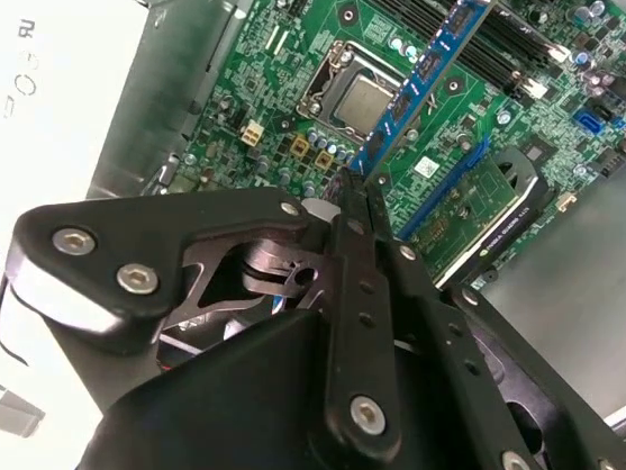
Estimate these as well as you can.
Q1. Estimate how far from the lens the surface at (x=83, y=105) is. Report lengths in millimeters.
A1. 141 millimeters.

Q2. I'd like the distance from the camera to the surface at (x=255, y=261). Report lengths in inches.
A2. 4.5 inches.

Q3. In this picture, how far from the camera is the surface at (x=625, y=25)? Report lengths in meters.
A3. 0.241 meters.

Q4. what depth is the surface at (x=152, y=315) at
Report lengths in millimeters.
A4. 72 millimeters.

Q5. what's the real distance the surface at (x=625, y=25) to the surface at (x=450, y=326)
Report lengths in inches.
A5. 9.7 inches.

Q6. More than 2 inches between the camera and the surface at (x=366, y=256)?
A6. Yes.

